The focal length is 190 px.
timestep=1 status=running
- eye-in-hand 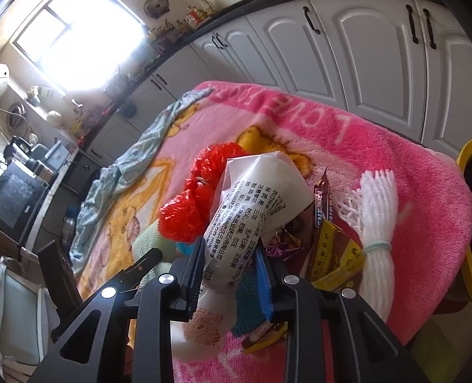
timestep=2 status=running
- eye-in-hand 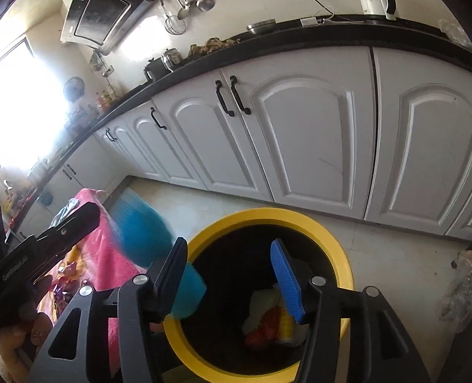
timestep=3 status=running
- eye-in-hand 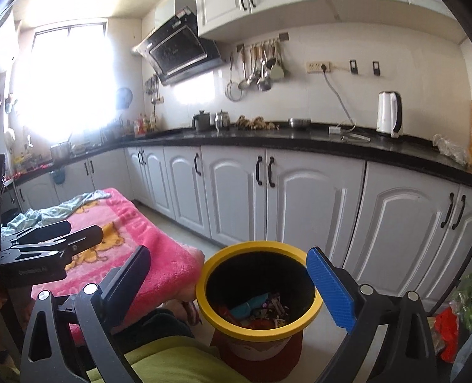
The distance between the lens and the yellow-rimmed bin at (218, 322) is 270 millimeters.
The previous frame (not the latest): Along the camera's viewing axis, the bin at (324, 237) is 238 millimeters out.
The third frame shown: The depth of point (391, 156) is 439 millimeters.
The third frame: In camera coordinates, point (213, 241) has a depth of 1250 millimeters.
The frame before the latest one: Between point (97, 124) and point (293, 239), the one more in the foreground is point (293, 239).
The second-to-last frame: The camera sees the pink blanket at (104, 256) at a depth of 287 millimeters.
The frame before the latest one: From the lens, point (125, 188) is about 1734 millimeters away.
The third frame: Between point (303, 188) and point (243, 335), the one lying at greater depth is point (303, 188).
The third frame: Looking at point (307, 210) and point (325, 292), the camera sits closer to point (325, 292).
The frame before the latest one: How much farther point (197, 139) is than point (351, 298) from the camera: 701 millimeters.
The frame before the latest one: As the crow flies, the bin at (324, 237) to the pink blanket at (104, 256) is 375 millimeters.
